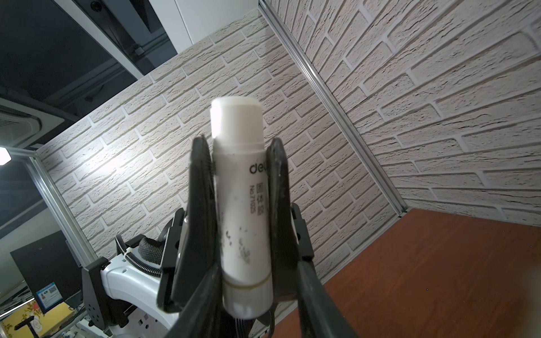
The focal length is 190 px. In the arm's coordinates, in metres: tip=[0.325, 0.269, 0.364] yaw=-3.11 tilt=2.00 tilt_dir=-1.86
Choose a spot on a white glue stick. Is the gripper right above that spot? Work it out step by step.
White glue stick: at (239, 159)
Going straight down, the gripper lands at: (269, 292)
Error right in the picture: about 0.023 m (measured parallel to the ground, though from here the point appears left of the landing spot)
Error up in the picture: about -0.022 m (measured parallel to the ground, though from here the point appears above the landing spot)
Picture right, in the arm's axes = (cos(yaw), sin(yaw)) = (cos(-3.11), sin(-3.11)) = (-1.000, -0.032)
Picture up, in the arm's axes = (-sin(yaw), cos(yaw)) = (0.032, -1.000)
Move = error right * picture right + error up * picture up = 0.023 * (-1.000, -0.032) + (-0.022) * (0.032, -1.000) = (-0.024, 0.021) m
Target = tip + move = (0.325, 0.269) + (-0.024, 0.021) = (0.301, 0.290) m
Length of the move = sqrt((-0.024)^2 + 0.021^2) = 0.032 m
Lined up (within 0.02 m)? 0.032 >= 0.02, so no
